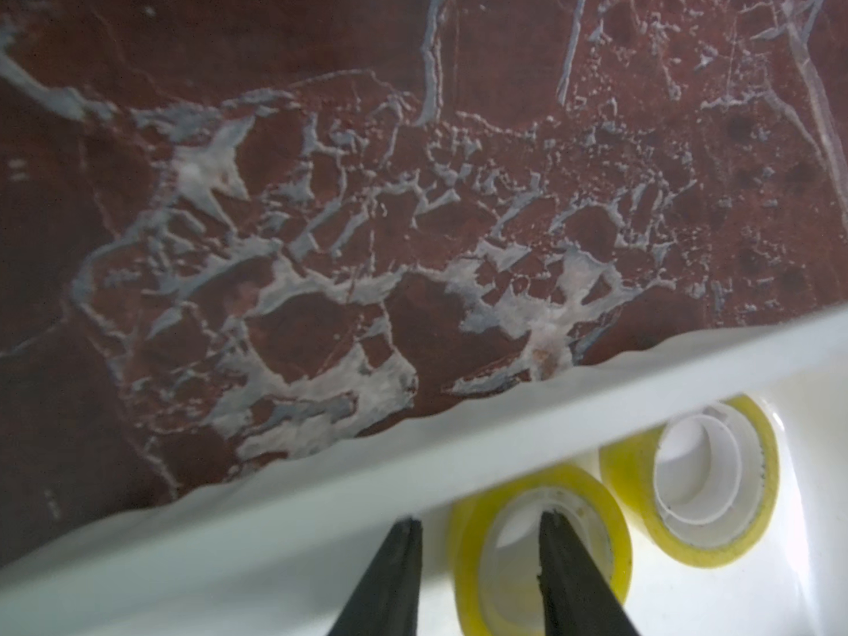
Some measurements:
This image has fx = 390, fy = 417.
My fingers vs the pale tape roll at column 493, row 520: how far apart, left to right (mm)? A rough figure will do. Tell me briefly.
Close to 3 mm right.

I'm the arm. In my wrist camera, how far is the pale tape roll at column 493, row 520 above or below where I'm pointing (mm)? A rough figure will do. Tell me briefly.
About 5 mm up.

